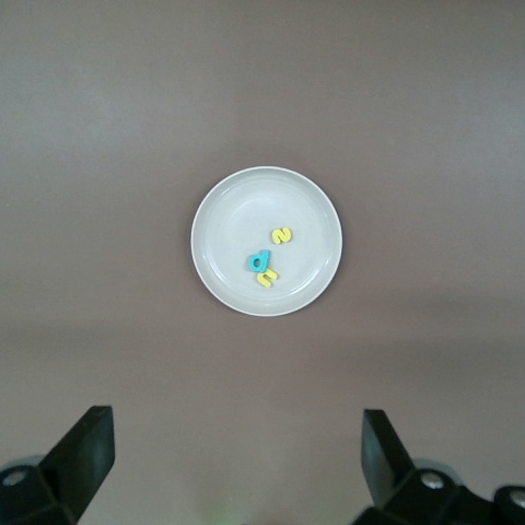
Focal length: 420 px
**Question:** How far does the camera sit from the plate at <258, 201>?
Options: 12 inches | 22 inches | 7 inches
**Answer:** 22 inches

**Question:** to point at the plate at <258, 201> how must the gripper move in left right and up down
Options: right 0 inches / down 4 inches | right 0 inches / up 4 inches
**Answer:** right 0 inches / up 4 inches

